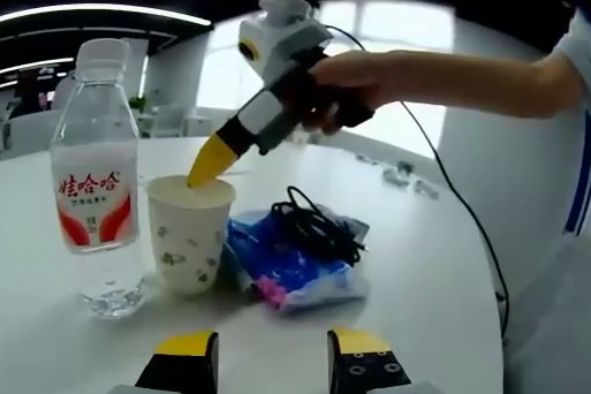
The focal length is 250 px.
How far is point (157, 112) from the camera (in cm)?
263.3
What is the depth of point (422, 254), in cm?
32.9
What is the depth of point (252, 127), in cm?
16.5
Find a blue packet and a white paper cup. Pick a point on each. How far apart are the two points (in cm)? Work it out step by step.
Blue packet: at (301, 270), depth ≈ 19.8 cm
White paper cup: at (187, 236), depth ≈ 15.1 cm
Gap in the image plane ≈ 8.5 cm
Depth gap = 19.8 − 15.1 = 4.7 cm
Straight-line distance = √(gap in the image plane² + depth gap²) = √(8.5² + 4.7²) = 9.7 cm
